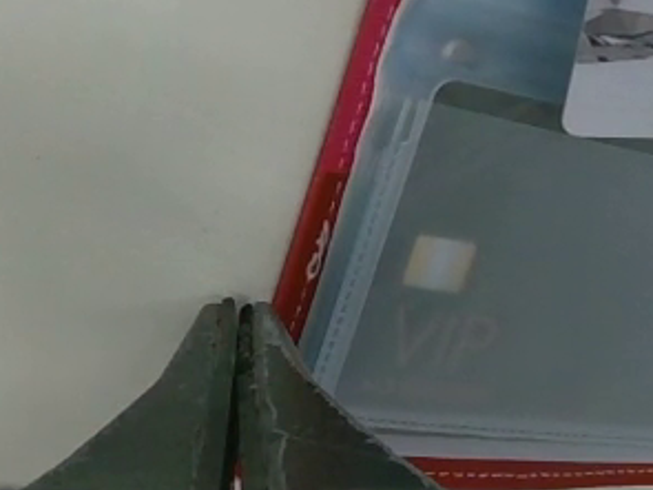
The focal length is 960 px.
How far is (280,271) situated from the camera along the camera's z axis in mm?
152

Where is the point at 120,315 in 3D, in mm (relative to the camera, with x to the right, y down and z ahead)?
(-32, 11, 144)

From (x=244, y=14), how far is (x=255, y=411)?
2.32 inches

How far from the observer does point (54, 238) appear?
0.441 feet

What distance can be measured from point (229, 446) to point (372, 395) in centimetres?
6.6

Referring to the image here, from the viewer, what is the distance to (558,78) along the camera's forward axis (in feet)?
0.480

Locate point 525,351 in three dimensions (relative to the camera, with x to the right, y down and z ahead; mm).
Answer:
(33, 18, 166)

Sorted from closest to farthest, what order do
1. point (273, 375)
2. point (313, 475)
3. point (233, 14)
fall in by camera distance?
point (313, 475) → point (273, 375) → point (233, 14)

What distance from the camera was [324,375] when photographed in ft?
0.509

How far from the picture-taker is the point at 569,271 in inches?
6.37

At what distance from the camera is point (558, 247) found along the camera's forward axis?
0.159 meters

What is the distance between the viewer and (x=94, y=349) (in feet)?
0.476

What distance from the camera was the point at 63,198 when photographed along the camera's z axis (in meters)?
0.133

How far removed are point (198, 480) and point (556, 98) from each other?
9.1 centimetres

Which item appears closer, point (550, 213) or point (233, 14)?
point (233, 14)

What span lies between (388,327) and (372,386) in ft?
0.036

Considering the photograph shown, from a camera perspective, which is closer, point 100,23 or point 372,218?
point 100,23

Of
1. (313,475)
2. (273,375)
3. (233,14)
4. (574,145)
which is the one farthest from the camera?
(574,145)

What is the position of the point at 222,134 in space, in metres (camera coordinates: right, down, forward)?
(-0.015, -0.016, 0.138)

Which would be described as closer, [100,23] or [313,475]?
[313,475]

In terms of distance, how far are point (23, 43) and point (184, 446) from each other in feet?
0.202

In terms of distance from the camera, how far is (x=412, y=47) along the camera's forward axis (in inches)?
5.45
